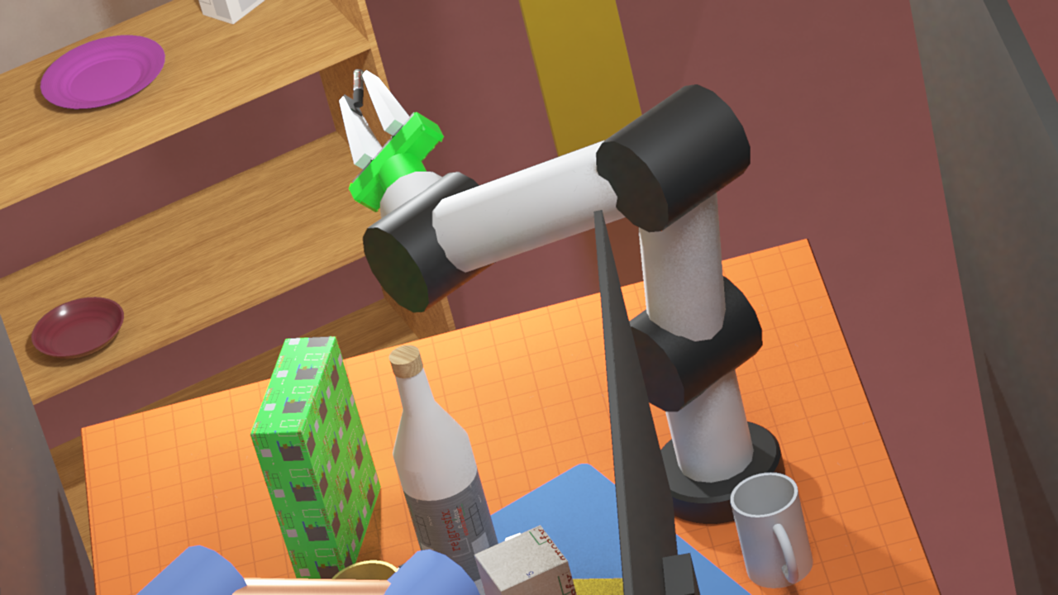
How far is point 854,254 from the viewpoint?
544.3 centimetres

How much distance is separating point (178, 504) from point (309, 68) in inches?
40.19

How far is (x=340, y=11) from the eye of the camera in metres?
5.088

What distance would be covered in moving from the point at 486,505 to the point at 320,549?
0.658 feet

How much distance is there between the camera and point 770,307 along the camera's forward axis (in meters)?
4.174

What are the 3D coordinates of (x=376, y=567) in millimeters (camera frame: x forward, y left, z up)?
(3814, 149, -264)

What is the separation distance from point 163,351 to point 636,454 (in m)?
2.312

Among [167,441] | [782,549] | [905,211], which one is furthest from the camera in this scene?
[905,211]

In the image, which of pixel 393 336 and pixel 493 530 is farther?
pixel 393 336

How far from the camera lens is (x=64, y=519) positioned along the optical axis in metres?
4.262

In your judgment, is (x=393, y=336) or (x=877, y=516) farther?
(x=393, y=336)

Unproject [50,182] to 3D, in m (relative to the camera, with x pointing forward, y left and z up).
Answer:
(4.908, 0.602, 0.145)

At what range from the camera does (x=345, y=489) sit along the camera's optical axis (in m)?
3.955

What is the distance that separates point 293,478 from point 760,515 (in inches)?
18.61

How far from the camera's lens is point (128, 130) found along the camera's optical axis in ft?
16.283

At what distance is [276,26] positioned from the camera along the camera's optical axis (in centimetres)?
509.2

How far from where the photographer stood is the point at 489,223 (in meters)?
3.785
